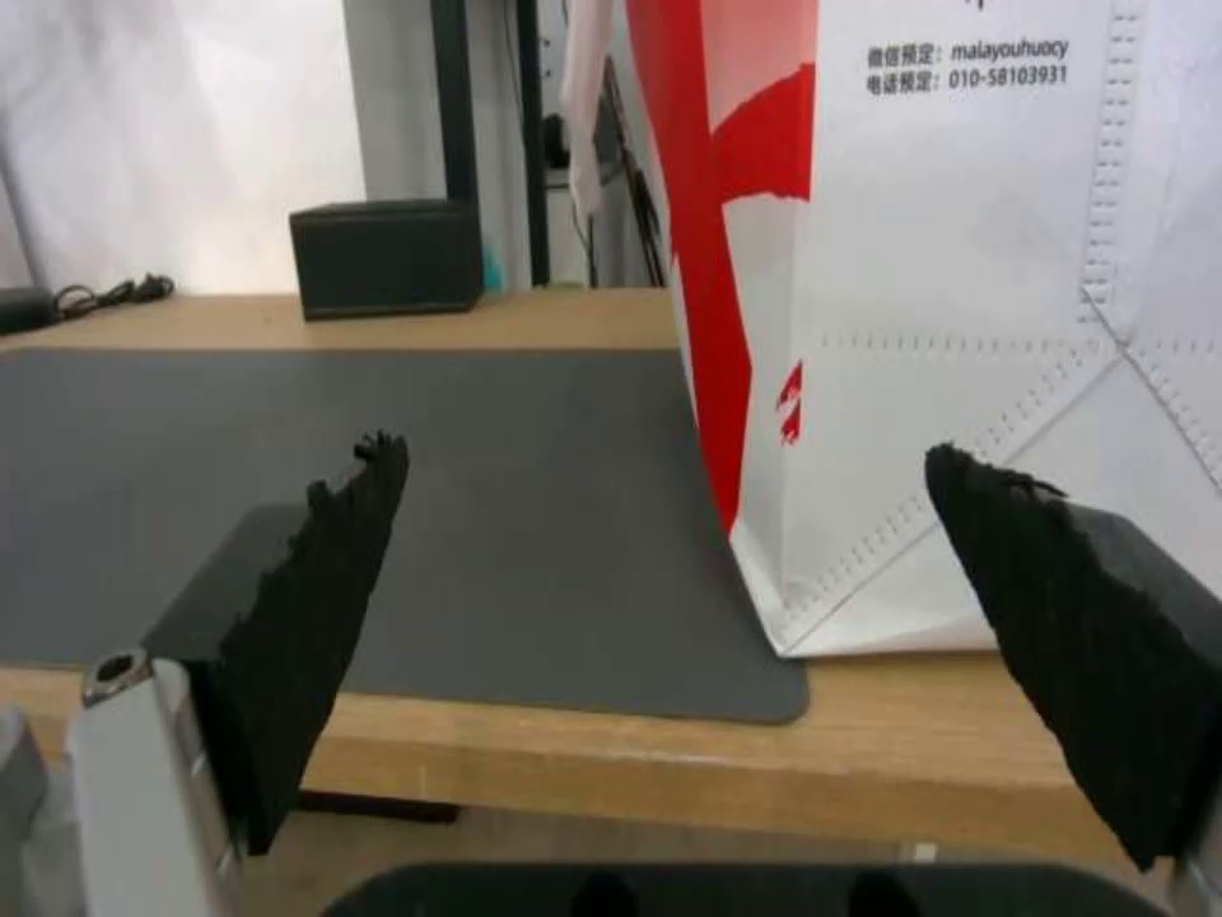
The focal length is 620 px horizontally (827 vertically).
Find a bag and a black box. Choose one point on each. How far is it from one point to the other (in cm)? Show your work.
Bag: at (943, 208), depth ≈ 22.4 cm
Black box: at (371, 256), depth ≈ 74.5 cm
Gap in the image plane ≈ 43.0 cm
Depth gap = 74.5 - 22.4 = 52.1 cm
Total distance = √(gap in the image plane² + depth gap²) = √(43.0² + 52.1²) = 67.6 cm
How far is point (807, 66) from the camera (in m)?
0.219
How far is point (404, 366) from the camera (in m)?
0.623
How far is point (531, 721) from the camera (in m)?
0.273
